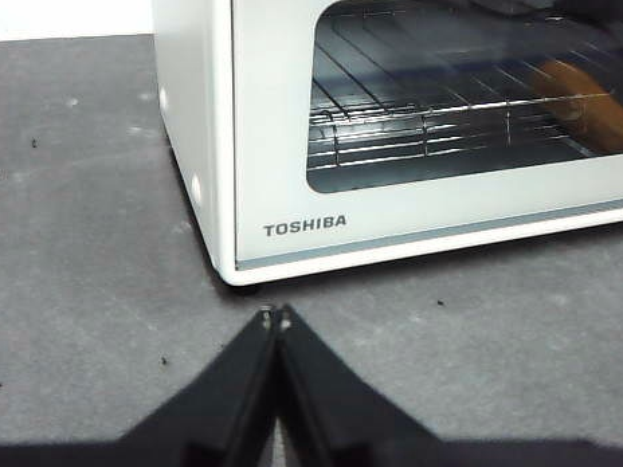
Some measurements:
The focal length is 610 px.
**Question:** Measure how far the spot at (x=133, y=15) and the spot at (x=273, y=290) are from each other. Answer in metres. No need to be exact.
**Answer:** 0.49 m.

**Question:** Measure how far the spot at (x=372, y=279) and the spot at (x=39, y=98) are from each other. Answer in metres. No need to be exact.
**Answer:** 0.36 m.

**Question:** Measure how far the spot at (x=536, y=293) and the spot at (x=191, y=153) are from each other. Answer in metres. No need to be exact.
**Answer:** 0.20 m.

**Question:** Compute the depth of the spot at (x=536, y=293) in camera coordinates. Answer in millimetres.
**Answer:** 342 mm.

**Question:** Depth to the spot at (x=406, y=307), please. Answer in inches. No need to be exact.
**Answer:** 13 in.

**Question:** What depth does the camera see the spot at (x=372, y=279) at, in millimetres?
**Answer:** 344 mm.

